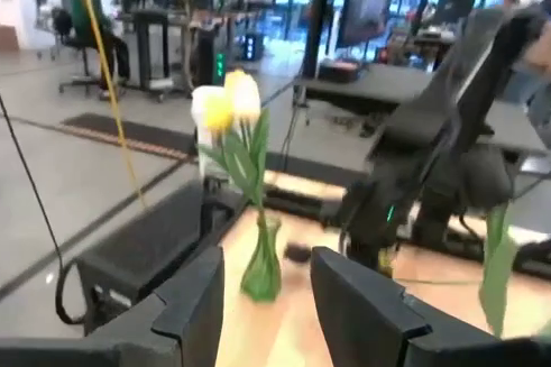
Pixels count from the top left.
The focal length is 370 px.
Tell the distance of the fingers tips to the leaf near (499, 246).
That's about 239 millimetres.

